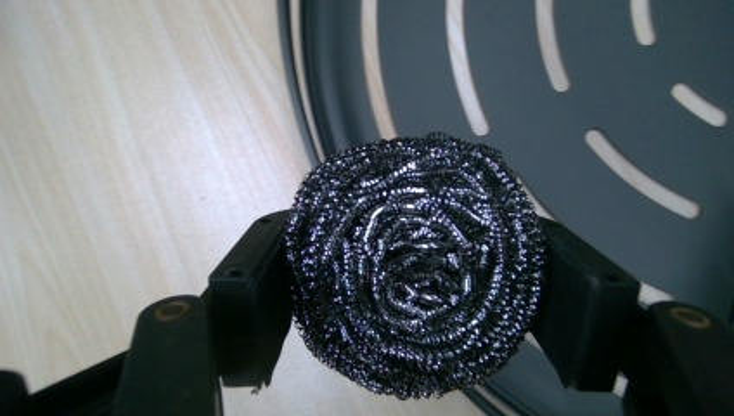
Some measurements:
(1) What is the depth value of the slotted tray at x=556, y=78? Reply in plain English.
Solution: The slotted tray at x=556, y=78 is at a depth of 166mm.
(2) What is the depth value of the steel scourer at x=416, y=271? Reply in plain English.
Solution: The steel scourer at x=416, y=271 is at a depth of 64mm.
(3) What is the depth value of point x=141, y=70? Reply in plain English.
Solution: Point x=141, y=70 is at a depth of 192mm.
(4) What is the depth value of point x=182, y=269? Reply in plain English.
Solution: Point x=182, y=269 is at a depth of 185mm.
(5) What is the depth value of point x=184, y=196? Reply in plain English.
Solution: Point x=184, y=196 is at a depth of 186mm.
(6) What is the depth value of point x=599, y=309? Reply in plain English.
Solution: Point x=599, y=309 is at a depth of 65mm.
